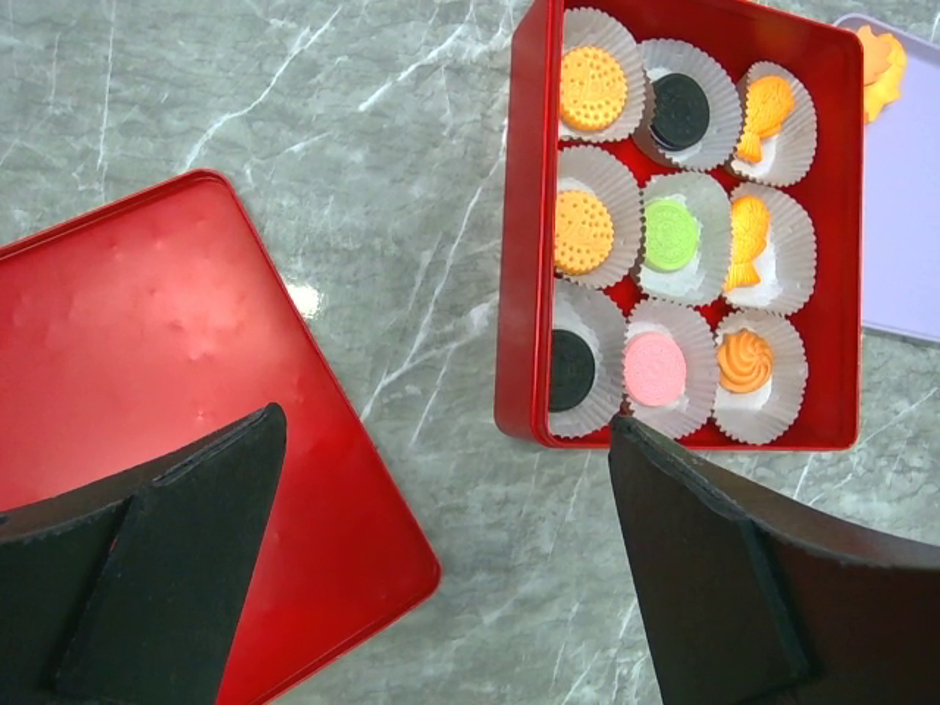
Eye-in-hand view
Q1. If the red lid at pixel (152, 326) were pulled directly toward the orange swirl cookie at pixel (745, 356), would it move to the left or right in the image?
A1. right

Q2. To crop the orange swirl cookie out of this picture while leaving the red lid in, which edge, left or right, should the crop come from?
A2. right

